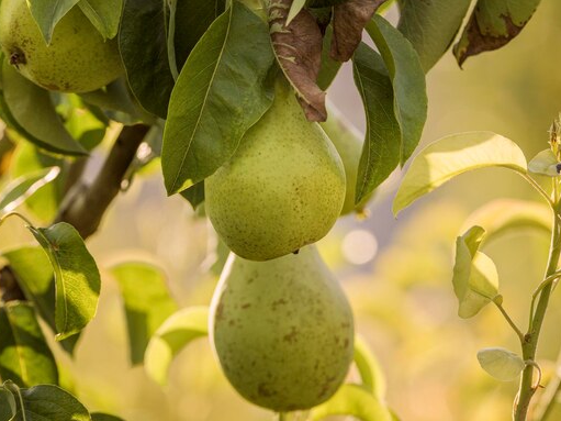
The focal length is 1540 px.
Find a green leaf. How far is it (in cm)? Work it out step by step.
Location: (216, 97)
Opposite edges: (172, 194), (254, 13)
Size in pixels = sqrt((254 - 172)^2 + (194 - 13)^2) = 199 px
Physical size ≈ 9.2 cm
Distance = focal length * physical size / size in pixels = 1540 * 9.2 / 199 = 71.2 cm
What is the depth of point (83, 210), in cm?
95.0
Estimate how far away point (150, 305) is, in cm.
101.6
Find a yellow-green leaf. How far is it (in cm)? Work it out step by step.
Location: (456, 163)
Opposite edges: (396, 192), (513, 142)
Size in pixels = sqrt((513 - 396)^2 + (192 - 142)^2) = 127 px
Physical size ≈ 6.3 cm
Distance = focal length * physical size / size in pixels = 1540 * 6.3 / 127 = 76.4 cm
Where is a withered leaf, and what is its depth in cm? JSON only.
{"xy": [299, 54], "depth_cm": 71.6}
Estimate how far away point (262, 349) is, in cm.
85.5
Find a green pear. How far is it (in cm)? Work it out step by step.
Location: (278, 184)
Opposite edges: (245, 256), (304, 115)
Size in pixels = sqrt((304 - 245)^2 + (256 - 115)^2) = 153 px
Physical size ≈ 7.1 cm
Distance = focal length * physical size / size in pixels = 1540 * 7.1 / 153 = 71.5 cm
